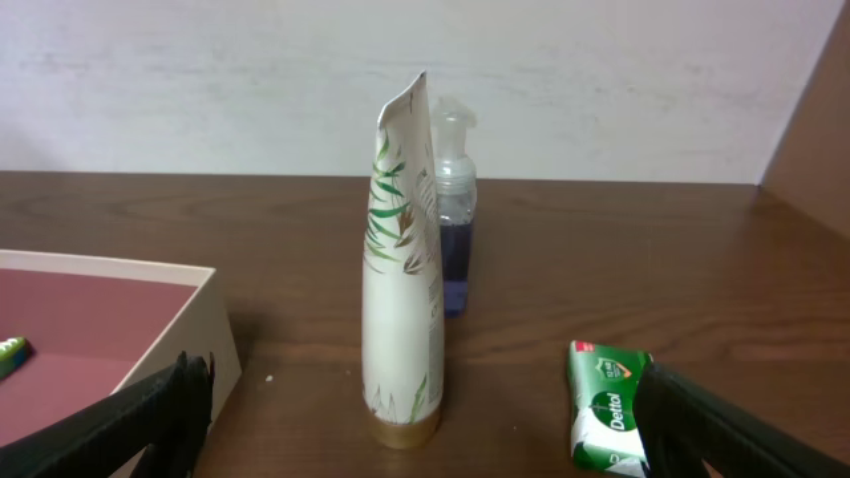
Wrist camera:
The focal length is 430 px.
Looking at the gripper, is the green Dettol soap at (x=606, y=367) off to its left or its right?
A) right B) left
A) right
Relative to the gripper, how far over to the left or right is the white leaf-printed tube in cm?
Left by 0.9 cm
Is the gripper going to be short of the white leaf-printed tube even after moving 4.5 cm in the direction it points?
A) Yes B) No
A) Yes
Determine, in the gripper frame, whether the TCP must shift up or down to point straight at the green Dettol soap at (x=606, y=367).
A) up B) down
B) down
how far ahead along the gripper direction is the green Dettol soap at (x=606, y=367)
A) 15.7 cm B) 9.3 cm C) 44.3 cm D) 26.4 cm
A) 15.7 cm
